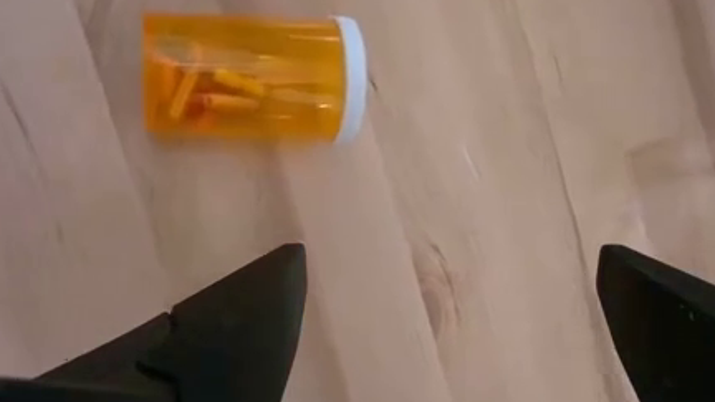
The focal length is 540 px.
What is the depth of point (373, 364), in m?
0.21
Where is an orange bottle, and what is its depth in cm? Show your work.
Pixel: (255, 80)
Edge pixels: (142, 76), (369, 81)
Span in the image = sqrt((369 - 142)^2 + (81 - 76)^2) = 227 px
Real span ≈ 7.1 cm
Distance from the camera = focal length * real span / span in the image = 540 * 7.1 / 227 = 16.9 cm
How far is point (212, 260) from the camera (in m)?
0.19
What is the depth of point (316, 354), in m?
0.20
